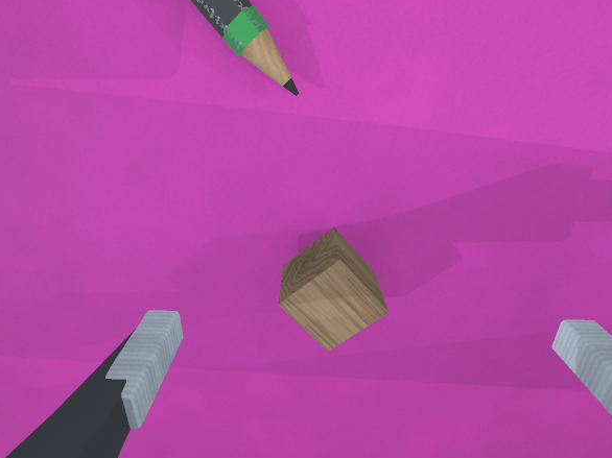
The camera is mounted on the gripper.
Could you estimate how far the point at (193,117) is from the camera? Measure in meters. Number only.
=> 0.098
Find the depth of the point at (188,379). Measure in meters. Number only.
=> 0.138
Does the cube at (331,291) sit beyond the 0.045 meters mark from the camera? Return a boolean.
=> true
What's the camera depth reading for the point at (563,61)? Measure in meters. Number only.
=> 0.093
